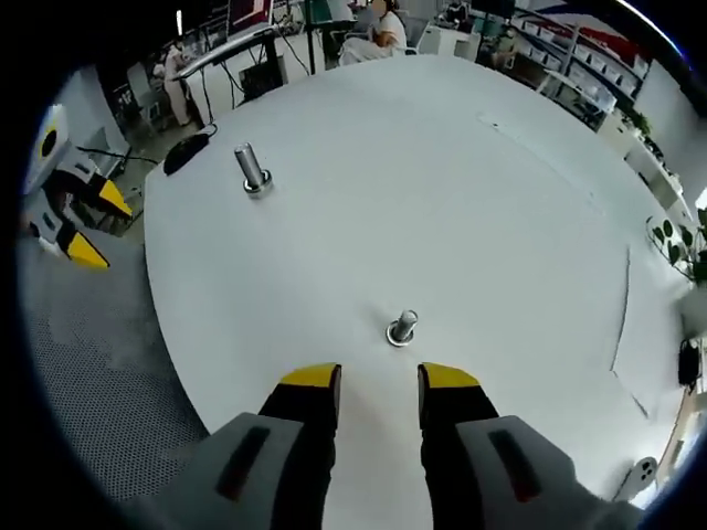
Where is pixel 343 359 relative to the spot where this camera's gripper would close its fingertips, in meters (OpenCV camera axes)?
(-0.033, 0.019, 0.040)

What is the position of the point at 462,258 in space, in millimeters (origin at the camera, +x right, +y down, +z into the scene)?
(85, -4, 206)

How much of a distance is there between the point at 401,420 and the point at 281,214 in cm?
22.6

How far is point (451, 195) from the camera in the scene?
243 millimetres

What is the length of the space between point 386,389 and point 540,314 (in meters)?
0.160

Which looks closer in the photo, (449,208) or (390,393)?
(390,393)

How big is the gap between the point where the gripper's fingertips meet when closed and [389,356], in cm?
4.4

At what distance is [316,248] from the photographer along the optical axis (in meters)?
0.214

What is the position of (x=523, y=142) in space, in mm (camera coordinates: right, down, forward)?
(274, -217, 313)

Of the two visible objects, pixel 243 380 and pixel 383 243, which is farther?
pixel 383 243

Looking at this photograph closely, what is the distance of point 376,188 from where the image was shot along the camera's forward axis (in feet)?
0.816

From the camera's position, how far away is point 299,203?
241 millimetres

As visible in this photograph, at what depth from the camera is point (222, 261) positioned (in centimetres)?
21.0

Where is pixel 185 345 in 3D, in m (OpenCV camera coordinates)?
(-0.185, 0.082, 0.167)

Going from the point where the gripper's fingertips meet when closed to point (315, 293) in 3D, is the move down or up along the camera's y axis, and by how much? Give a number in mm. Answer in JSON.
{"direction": "up", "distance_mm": 30}

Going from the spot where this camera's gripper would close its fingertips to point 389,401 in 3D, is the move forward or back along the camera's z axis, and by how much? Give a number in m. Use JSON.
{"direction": "forward", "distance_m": 0.024}

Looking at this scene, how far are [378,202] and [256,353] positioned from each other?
18.7cm

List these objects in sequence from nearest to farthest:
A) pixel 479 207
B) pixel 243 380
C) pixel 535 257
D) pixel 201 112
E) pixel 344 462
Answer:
pixel 344 462, pixel 243 380, pixel 535 257, pixel 479 207, pixel 201 112

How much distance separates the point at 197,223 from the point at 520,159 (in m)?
0.477

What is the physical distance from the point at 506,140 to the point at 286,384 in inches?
17.20

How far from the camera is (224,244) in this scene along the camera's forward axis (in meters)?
0.219

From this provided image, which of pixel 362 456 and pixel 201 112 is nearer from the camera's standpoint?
pixel 362 456

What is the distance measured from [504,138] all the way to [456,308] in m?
0.326

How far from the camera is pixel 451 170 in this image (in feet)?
0.867

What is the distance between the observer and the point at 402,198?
241 mm

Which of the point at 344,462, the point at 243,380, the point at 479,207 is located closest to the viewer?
the point at 344,462

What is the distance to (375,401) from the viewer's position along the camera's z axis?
15.2 centimetres
